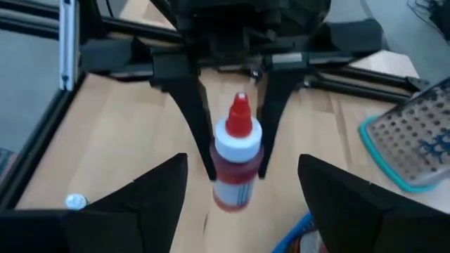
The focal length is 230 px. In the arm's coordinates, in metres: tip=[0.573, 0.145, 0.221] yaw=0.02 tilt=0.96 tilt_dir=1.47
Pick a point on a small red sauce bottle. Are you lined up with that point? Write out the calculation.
Small red sauce bottle: pixel (237, 154)
Where the gripper would land if lowered vertically: (225, 197)
Gap right in the image ≈ -0.001 m
Gap up in the image ≈ 0.012 m
Image right, in the arm's axes = (cos(yaw), sin(yaw)) = (cos(0.02), sin(0.02)) = (1.000, 0.020)
Image up, in the arm's axes = (-sin(yaw), cos(yaw)) = (-0.020, 1.000)
Move = gap right × image right + gap up × image up = -0.001 × (1.000, 0.020) + 0.012 × (-0.020, 1.000) = (-0.001, 0.012) m
Goal = tip + move = (0.573, 0.145) + (-0.001, 0.012) = (0.572, 0.157) m
Length of the move = √((-0.001)² + 0.012²) = 0.012 m
Lined up (within 0.02 m)? 0.012 < 0.02, so yes
